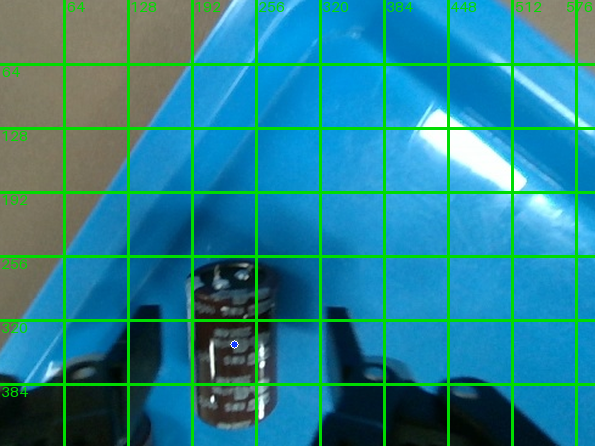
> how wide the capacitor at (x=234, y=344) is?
2.6 cm
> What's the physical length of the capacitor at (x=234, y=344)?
5.0 cm
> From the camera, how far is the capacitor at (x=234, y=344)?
13.8 cm
